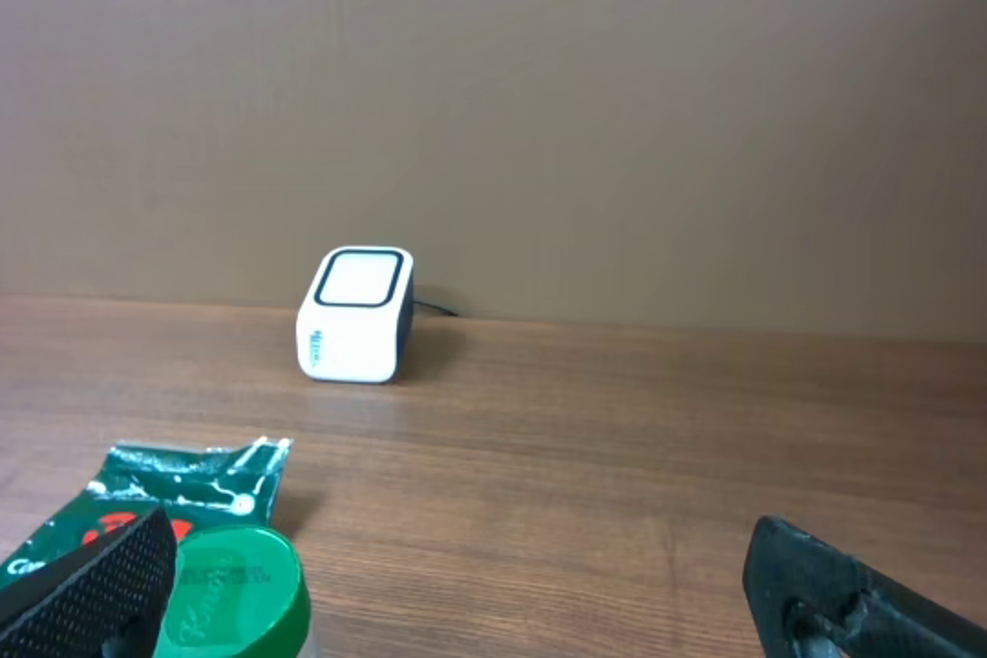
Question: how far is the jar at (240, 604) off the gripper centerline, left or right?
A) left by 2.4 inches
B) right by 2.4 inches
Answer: A)

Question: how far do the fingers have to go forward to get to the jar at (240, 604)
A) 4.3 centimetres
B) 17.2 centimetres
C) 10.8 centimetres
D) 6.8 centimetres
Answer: A)

